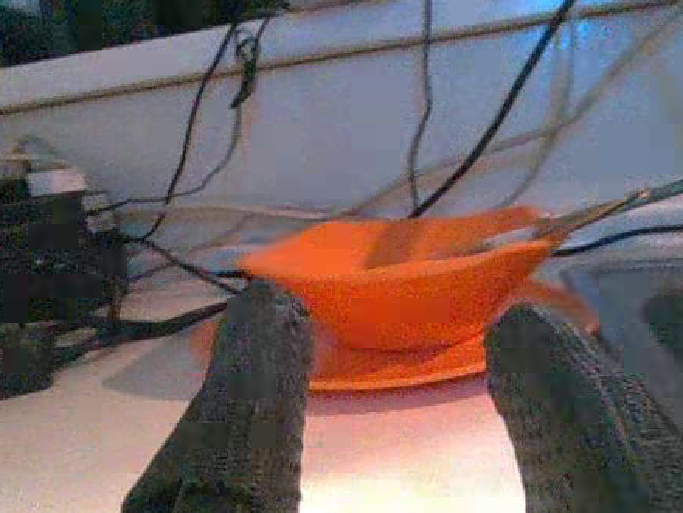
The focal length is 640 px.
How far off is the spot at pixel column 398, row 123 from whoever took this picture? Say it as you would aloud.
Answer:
fifty-six centimetres
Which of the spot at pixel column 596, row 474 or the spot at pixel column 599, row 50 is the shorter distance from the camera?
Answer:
the spot at pixel column 596, row 474
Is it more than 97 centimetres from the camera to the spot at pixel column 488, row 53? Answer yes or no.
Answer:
no
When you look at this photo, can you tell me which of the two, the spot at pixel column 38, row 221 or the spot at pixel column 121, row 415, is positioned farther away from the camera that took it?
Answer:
the spot at pixel column 38, row 221
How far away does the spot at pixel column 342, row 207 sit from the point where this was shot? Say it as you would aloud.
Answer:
fifty-nine centimetres
